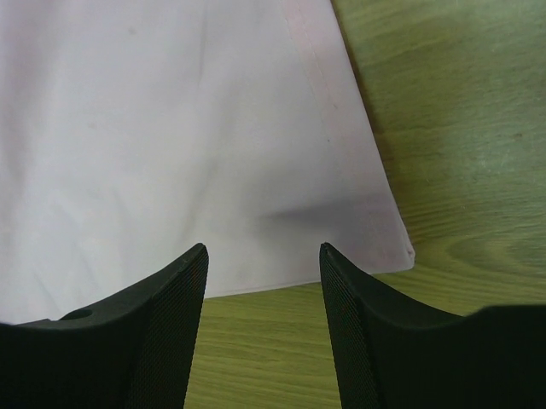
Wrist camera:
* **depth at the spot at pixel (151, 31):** 15.2 centimeters
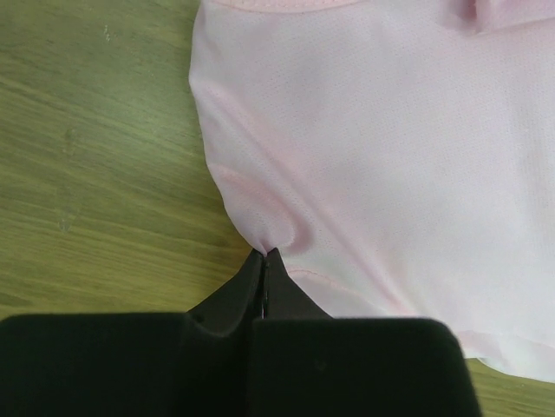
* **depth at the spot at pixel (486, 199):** 17.5 centimeters
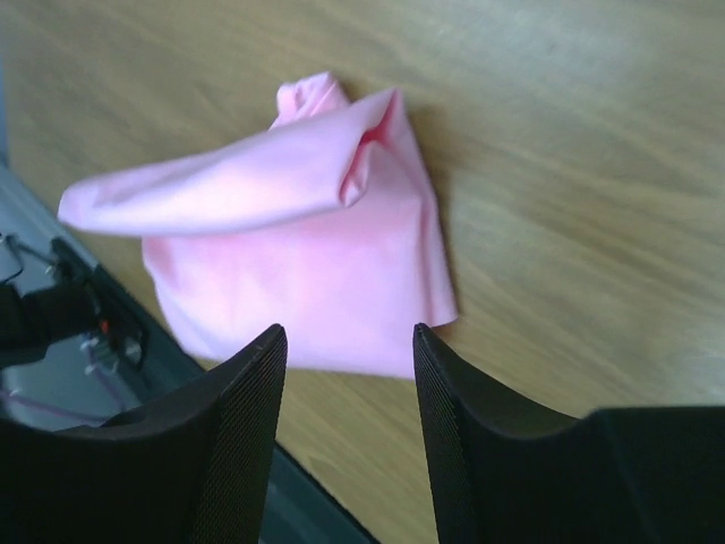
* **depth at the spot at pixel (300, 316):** 28.3 centimeters
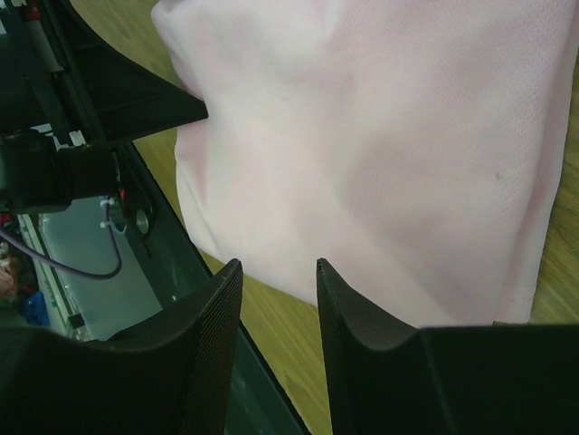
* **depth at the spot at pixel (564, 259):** 15.1 centimeters
